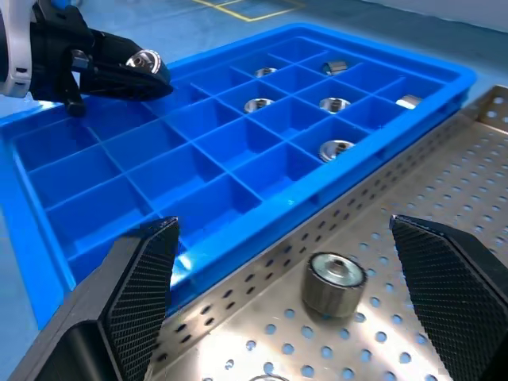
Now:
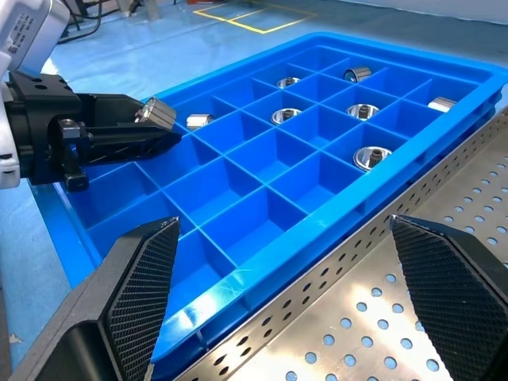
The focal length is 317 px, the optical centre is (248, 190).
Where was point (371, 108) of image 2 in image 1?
[343, 102]
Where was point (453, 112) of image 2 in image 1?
[418, 109]
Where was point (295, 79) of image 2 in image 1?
[272, 69]
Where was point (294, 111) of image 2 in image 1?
[267, 101]
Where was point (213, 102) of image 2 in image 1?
[188, 88]
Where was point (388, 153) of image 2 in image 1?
[352, 147]
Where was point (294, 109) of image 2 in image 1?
[268, 100]
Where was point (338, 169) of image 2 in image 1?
[302, 160]
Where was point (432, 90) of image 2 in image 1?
[404, 87]
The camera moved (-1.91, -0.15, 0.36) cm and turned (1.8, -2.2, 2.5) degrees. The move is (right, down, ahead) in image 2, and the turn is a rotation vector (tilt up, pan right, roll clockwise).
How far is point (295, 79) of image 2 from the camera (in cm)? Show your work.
Match in image 1: (272, 69)
Lens distortion: small
Corrected for the turn = (272, 69) rotated by (-1.8, 2.2, -2.5) degrees = (279, 79)
Parallax in x = 279 − 295 = -16 px
Pixels from centre = 279 − 248 = 31 px
Depth = (focal length × move right − pixels from centre × move ahead) / parallax = (317 × (-1.91) − 31 × 0.36) / (-16) = (-605.47 − 11.16) / (-16) = -616.63 / (-16) = 38.5 cm
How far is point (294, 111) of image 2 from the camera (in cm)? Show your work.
Match in image 1: (267, 101)
Lens distortion: small
Corrected for the turn = (267, 101) rotated by (-1.8, 2.2, -2.5) degrees = (275, 110)
Parallax in x = 275 − 294 = -19 px
Pixels from centre = 275 − 248 = 27 px
Depth = (focal length × move right − pixels from centre × move ahead) / parallax = (317 × (-1.91) − 27 × 0.36) / (-19) = (-605.47 − 9.72) / (-19) = -615.19 / (-19) = 32.4 cm
